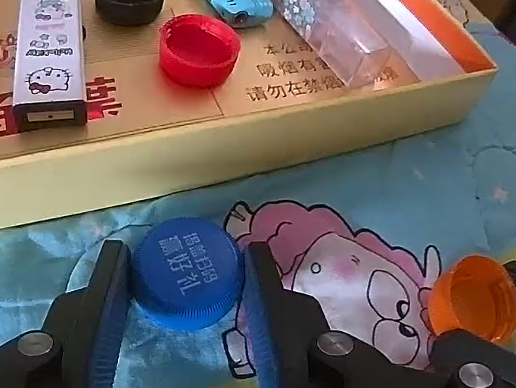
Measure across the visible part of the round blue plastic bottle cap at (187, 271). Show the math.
True size ≈ 3.1 cm
Edges: (187, 217), (187, 330)
Size in pixels = 330 - 217 = 113 px
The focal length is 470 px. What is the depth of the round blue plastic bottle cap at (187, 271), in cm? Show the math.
Distance = focal length · true size / size in pixels = 470 · 3.1 / 113 = 12.9 cm
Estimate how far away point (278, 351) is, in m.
0.080
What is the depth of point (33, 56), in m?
0.156
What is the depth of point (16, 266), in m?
0.122
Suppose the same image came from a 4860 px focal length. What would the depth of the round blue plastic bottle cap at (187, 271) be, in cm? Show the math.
Distance = focal length · true size / size in pixels = 4860 · 3.1 / 113 = 133.3 cm
